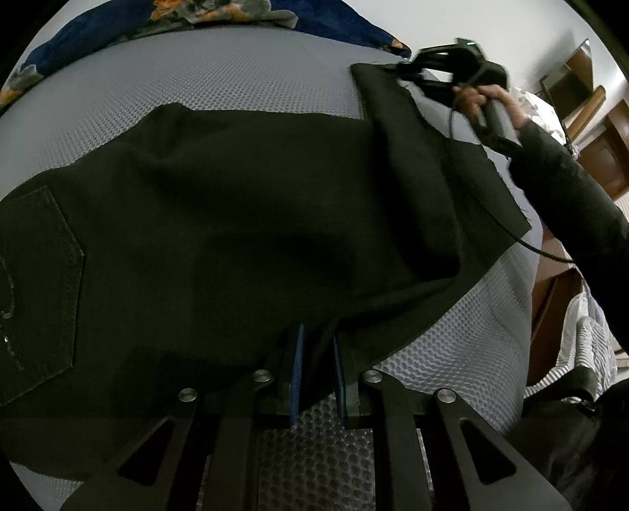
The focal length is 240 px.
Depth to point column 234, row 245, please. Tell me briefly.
The depth is 130 millimetres.
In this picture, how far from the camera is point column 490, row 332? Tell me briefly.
Point column 490, row 332 sits about 182 millimetres away.
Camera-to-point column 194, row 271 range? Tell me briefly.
Maybe 119 millimetres.
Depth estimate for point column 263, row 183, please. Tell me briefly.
Point column 263, row 183 sits about 137 millimetres away.
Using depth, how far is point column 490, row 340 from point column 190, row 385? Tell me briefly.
About 238 millimetres, straight-line.
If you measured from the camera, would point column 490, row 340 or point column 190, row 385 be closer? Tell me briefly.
Should be point column 190, row 385.
